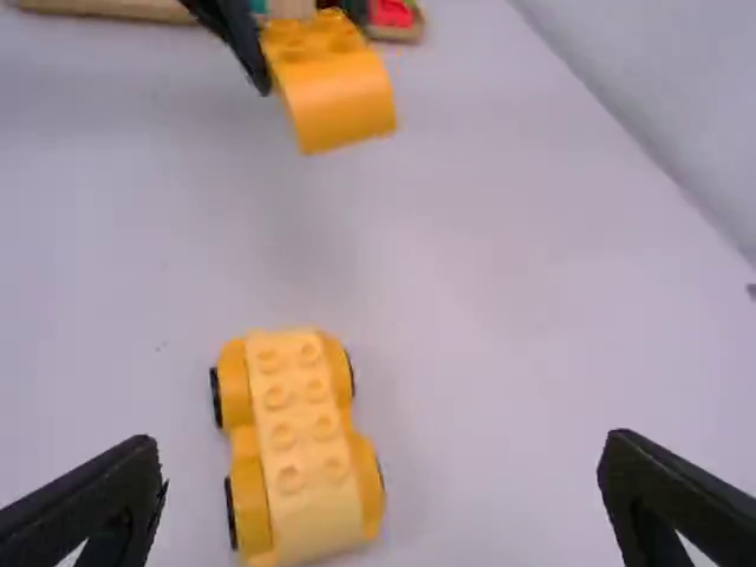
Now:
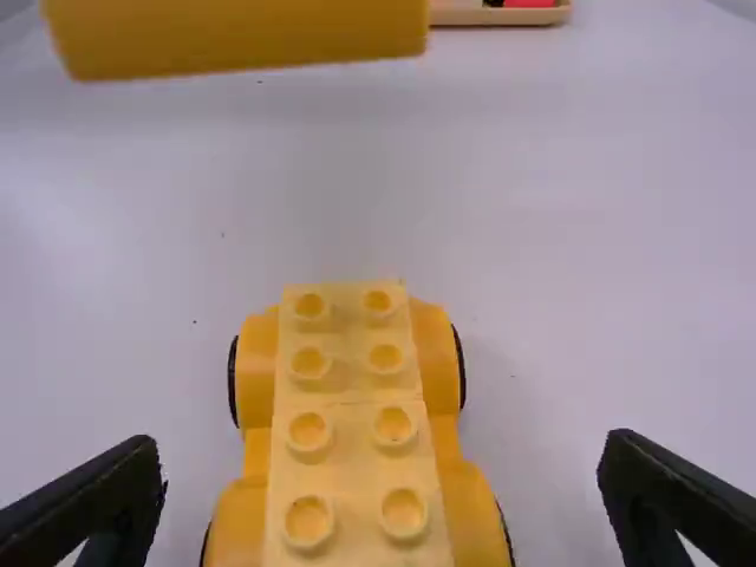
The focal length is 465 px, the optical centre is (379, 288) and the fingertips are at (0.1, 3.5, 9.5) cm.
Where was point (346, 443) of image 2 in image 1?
[301, 439]
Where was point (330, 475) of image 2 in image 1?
[296, 456]
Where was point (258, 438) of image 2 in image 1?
[243, 434]
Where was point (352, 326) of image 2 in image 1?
[296, 369]
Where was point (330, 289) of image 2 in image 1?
[278, 344]
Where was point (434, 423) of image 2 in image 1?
[340, 416]
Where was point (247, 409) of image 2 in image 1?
[231, 416]
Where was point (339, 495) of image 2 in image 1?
[302, 465]
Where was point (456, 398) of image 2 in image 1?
[349, 395]
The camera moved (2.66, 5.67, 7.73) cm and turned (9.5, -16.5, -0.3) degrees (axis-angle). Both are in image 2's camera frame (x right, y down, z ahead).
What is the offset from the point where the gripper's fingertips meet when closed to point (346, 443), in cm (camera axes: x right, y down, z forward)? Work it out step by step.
Match in image 1: (301, 439)
Lens distortion: small
Corrected for the turn = (301, 439) rotated by (-9.5, 16.5, 0.3) degrees = (434, 529)
Disparity in x = 434 - 346 = 88 px
Pixels from centre = 434 - 379 = 55 px
Depth = (focal length * move right - pixels from centre * move ahead) / disparity = (465 * 2.66 - 55 * 7.73) / 88 = (1236.9 - 425.15) / 88 = 811.75 / 88 = 9.2 cm
Right of the camera = (x - centre x) * depth / focal length = (346 - 379) * 9.2 / 465 = -0.7 cm
Down from the camera = (y - centre y) * depth / focal length = (443 - 288) * 9.2 / 465 = 3.1 cm
Offset = (right, down, depth) - fingertips = (-0.7, 3.1, 9.2) - (0.1, 3.5, 9.5) = (-0.8, -0.4, -0.3) cm
Between the fingers? yes
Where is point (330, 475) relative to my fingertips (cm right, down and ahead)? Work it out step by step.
Match in image 1: (296, 456)
Lens distortion: small
Corrected for the turn = (296, 456) rotated by (-9.5, 16.5, 0.3) degrees = (429, 548)
Disparity in x = 429 - 330 = 99 px
Pixels from centre = 429 - 379 = 50 px
Depth = (focal length * move right - pixels from centre * move ahead) / disparity = (465 * 2.66 - 50 * 7.73) / 99 = (1236.9 - 386.5) / 99 = 850.4 / 99 = 8.6 cm
Right of the camera = (x - centre x) * depth / focal length = (330 - 379) * 8.6 / 465 = -0.9 cm
Down from the camera = (y - centre y) * depth / focal length = (475 - 288) * 8.6 / 465 = 3.5 cm
Offset = (right, down, depth) - fingertips = (-0.9, 3.5, 8.6) - (0.1, 3.5, 9.5) = (-1.0, 0.0, -0.9) cm
Between the fingers? yes
